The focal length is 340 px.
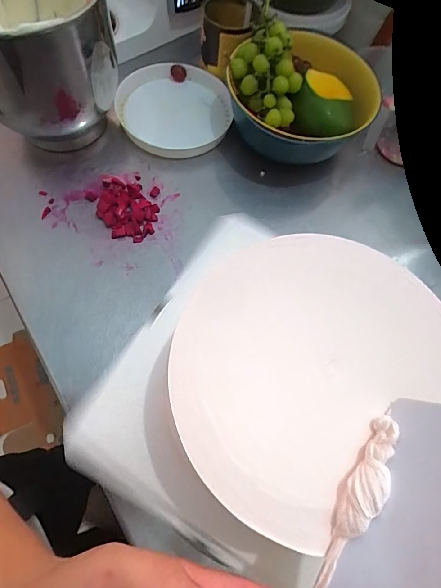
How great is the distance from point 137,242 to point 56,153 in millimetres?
225

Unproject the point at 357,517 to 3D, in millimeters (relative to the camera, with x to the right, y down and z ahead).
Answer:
(72, 117, 176)

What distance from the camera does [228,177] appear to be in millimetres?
580

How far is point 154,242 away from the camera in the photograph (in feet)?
1.72

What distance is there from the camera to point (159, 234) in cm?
52.8

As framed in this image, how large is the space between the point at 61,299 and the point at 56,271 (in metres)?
0.05

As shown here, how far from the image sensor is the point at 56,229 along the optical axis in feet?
1.70

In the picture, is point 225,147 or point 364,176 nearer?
point 225,147

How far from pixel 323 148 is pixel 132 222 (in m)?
0.33

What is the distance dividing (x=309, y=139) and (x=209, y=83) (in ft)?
0.86

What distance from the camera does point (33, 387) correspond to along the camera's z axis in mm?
1154

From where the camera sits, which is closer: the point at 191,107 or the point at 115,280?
the point at 115,280

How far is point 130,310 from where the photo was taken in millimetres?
481

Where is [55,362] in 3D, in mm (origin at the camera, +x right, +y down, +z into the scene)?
(-218, 91, 444)

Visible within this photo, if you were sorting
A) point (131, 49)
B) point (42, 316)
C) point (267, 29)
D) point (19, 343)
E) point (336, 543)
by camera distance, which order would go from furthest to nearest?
1. point (19, 343)
2. point (131, 49)
3. point (267, 29)
4. point (42, 316)
5. point (336, 543)

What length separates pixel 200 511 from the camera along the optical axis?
0.885ft

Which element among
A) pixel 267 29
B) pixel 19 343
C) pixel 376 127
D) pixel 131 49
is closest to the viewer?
pixel 267 29

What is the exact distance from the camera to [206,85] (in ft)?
2.05

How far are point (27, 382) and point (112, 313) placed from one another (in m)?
0.90

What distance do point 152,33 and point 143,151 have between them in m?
0.27

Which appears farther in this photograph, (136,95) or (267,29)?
(136,95)

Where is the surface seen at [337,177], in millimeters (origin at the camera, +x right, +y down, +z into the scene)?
(225, -223, 645)

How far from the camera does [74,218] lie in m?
0.52
